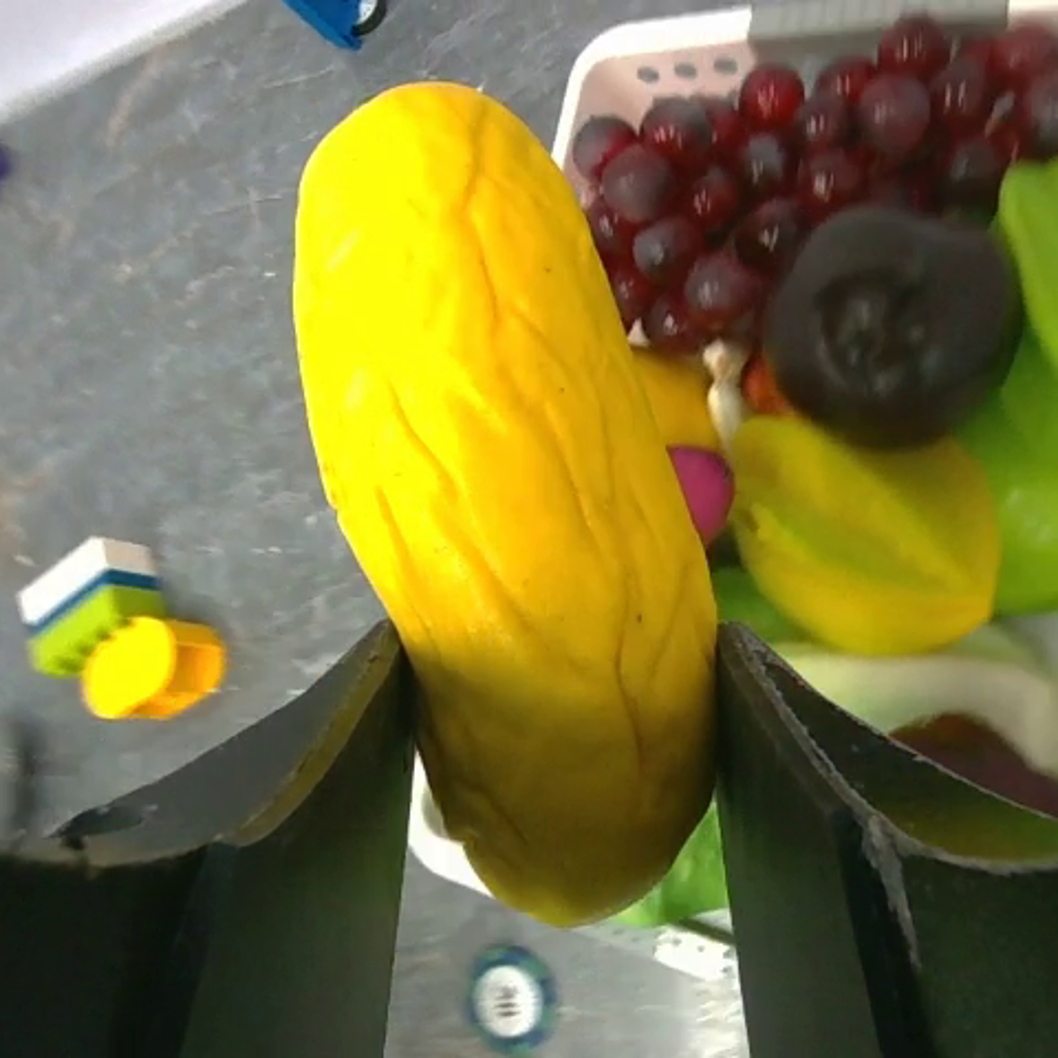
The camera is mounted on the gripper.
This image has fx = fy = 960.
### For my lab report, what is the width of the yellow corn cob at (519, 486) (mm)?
43

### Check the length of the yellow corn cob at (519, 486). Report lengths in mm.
114

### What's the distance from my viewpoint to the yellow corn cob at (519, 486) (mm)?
116

